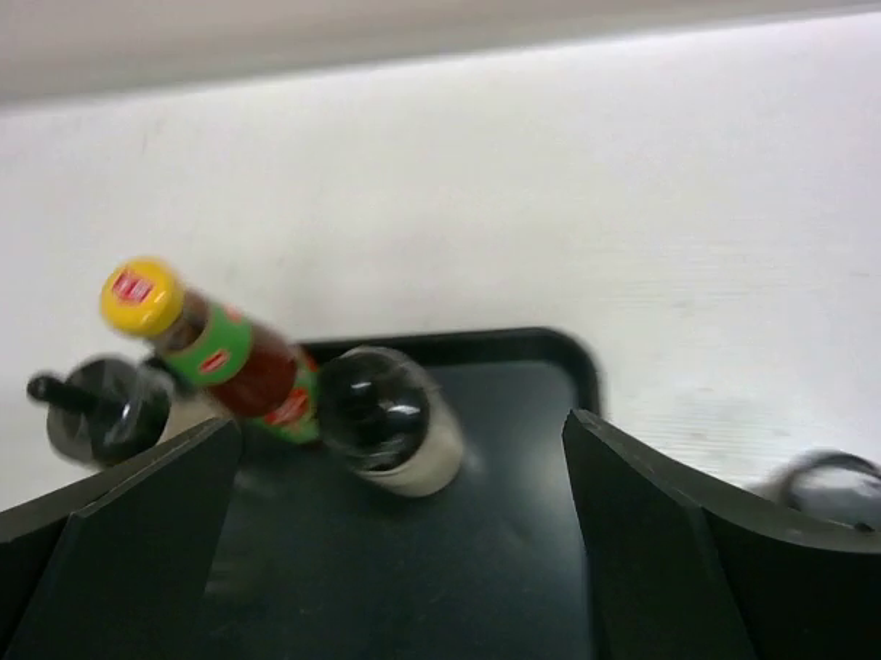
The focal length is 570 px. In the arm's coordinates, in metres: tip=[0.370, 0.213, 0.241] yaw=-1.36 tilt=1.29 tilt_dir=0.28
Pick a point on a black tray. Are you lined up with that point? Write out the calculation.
Black tray: at (352, 589)
Going straight down, the gripper lands at: (492, 526)
Gap right in the picture ≈ -0.087 m
Gap up in the picture ≈ -0.035 m
Picture right, in the arm's axes = (cos(yaw), sin(yaw)) = (cos(-1.36), sin(-1.36)) = (0.209, -0.978)
Picture up, in the arm's axes = (-sin(yaw), cos(yaw)) = (0.978, 0.209)
Move = gap right × picture right + gap up × picture up = -0.087 × (0.209, -0.978) + (-0.035) × (0.978, 0.209) = (-0.052, 0.078) m
New position = tip + move = (0.370, 0.213) + (-0.052, 0.078) = (0.318, 0.291) m
Distance to move = √((-0.052)² + 0.078²) = 0.094 m
Lined up (within 0.02 m)? 0.094 ≥ 0.02, so no
